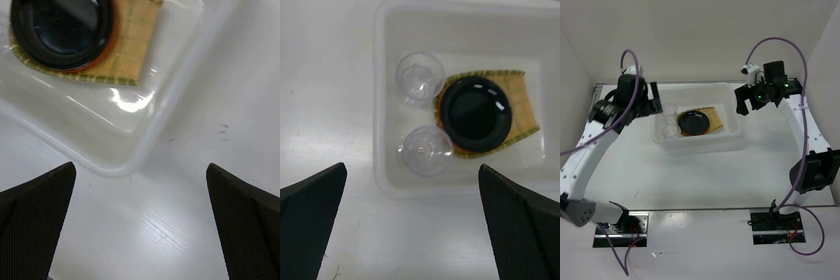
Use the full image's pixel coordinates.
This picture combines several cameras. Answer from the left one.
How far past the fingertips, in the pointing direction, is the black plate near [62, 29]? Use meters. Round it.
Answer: Around 0.25 meters forward.
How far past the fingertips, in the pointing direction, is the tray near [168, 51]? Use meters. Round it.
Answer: Around 0.25 meters forward.
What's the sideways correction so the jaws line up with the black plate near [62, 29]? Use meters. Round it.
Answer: Roughly 0.12 meters left.
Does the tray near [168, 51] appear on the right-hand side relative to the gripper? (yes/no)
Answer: yes
